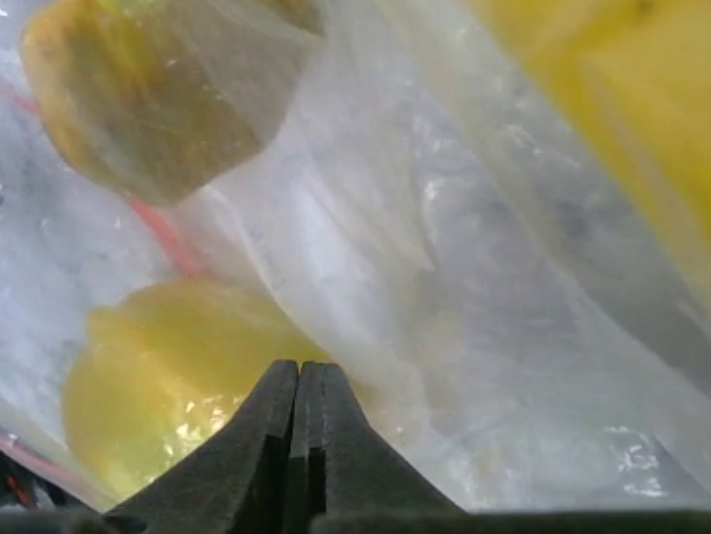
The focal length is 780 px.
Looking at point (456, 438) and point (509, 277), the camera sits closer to point (509, 277).
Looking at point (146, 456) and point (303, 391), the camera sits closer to point (303, 391).
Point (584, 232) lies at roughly 126 mm from the camera.
